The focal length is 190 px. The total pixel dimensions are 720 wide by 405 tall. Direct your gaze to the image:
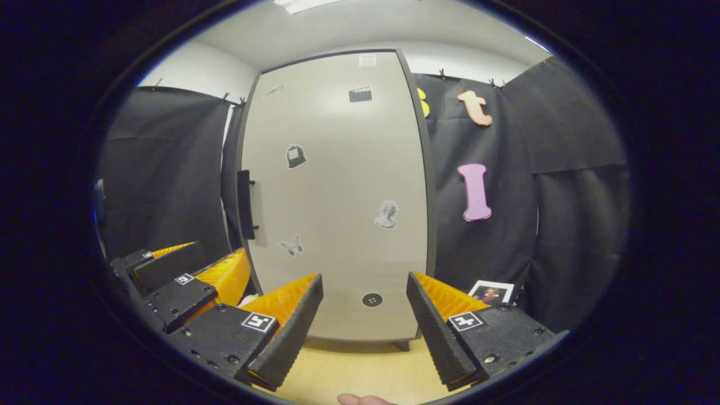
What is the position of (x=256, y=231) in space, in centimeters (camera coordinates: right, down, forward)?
(-21.9, 5.9, 32.8)

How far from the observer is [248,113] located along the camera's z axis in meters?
0.315

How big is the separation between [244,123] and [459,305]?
1.662ft

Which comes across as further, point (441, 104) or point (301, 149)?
point (441, 104)

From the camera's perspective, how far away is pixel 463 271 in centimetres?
85.3

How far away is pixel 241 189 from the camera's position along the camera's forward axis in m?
0.296

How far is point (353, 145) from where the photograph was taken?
29.8 cm

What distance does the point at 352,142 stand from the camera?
11.72 inches

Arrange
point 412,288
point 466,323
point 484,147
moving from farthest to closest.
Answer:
point 484,147 → point 412,288 → point 466,323

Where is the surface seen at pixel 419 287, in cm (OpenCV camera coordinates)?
(4.7, 7.3, 12.7)

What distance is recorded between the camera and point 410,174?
292mm

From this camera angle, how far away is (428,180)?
0.288 meters

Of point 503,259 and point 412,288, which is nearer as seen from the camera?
point 412,288

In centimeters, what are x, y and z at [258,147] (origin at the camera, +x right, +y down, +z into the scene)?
(-21.8, -14.3, 31.6)

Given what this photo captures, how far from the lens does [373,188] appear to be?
11.84 inches

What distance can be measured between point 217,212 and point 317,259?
94.3 centimetres

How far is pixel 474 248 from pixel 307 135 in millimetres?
976

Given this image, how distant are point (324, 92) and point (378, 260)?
1.285 feet

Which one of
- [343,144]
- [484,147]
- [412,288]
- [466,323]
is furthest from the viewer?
[484,147]

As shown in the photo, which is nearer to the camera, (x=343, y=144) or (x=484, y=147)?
(x=343, y=144)

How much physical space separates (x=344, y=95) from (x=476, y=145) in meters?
0.778

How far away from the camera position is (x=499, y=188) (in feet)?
2.414

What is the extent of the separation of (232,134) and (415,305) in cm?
141.5
